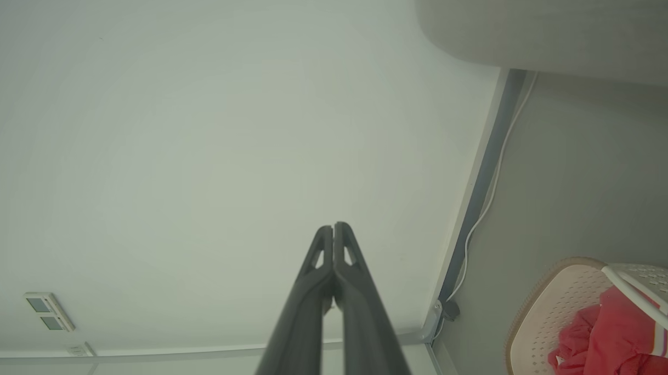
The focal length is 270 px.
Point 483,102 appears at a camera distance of 67.2 cm.
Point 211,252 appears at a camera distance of 76.7 cm.
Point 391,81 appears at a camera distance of 62.2 cm.
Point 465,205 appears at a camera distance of 78.3 cm.
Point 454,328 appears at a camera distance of 92.8 cm.
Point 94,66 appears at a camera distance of 53.3 cm.
